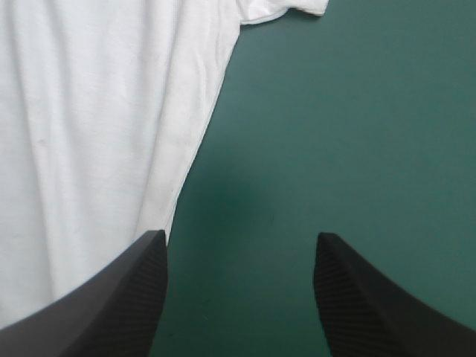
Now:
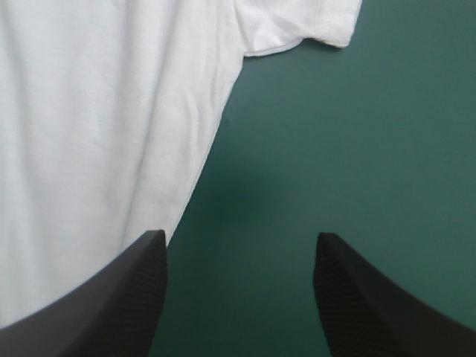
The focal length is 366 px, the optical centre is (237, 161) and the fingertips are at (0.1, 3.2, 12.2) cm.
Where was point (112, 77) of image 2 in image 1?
[135, 46]
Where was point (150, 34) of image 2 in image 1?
[165, 9]
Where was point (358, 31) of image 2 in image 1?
[331, 1]
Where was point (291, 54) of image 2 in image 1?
[278, 22]
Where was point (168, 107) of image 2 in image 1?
[181, 65]
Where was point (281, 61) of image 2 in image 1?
[270, 29]
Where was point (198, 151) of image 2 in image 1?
[206, 102]
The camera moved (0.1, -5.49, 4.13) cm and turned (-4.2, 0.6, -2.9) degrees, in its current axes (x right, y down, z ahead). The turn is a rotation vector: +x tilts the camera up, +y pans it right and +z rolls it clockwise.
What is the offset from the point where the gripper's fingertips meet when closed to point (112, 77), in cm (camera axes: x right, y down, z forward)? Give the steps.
Same point in image 1: (135, 46)
Lens distortion: small
Without the rotation = (135, 46) rotated by (4.2, -0.6, 2.9) degrees = (135, 10)
Disparity in y = 10 - 77 = -67 px
Pixels from centre = 10 - 161 = -151 px
Depth = (focal length * move down - pixels from centre * move ahead) / disparity = (366 * (-5.49) - (-151) * 4.13) / (-67) = (-2009.34 - (-623.63)) / (-67) = -1385.71 / (-67) = 20.7 cm
Right of the camera = (x - centre x) * depth / focal length = (112 - 237) * 20.7 / 366 = -7.1 cm
Down from the camera = (y - centre y) * depth / focal length = (77 - 161) * 20.7 / 366 = -4.8 cm
Offset = (right, down, depth) - fingertips = (-7.1, -4.8, 20.7) - (0.1, 3.2, 12.2) = (-7.2, -8.0, 8.5) cm
Is that point where the fingertips would close? no
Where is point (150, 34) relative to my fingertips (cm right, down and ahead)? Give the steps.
Same point in image 1: (165, 9)
Lens distortion: small
Without the rotation = (165, 9) rotated by (4.2, -0.6, 2.9) degrees = (167, -28)
Disparity in y = -28 - 34 = -62 px
Pixels from centre = -28 - 161 = -189 px
Depth = (focal length * move down - pixels from centre * move ahead) / disparity = (366 * (-5.49) - (-189) * 4.13) / (-62) = (-2009.34 - (-780.57)) / (-62) = -1228.77 / (-62) = 19.8 cm
Right of the camera = (x - centre x) * depth / focal length = (150 - 237) * 19.8 / 366 = -4.7 cm
Down from the camera = (y - centre y) * depth / focal length = (34 - 161) * 19.8 / 366 = -6.9 cm
Offset = (right, down, depth) - fingertips = (-4.7, -6.9, 19.8) - (0.1, 3.2, 12.2) = (-4.8, -10.1, 7.6) cm
Is that point where the fingertips would close? no
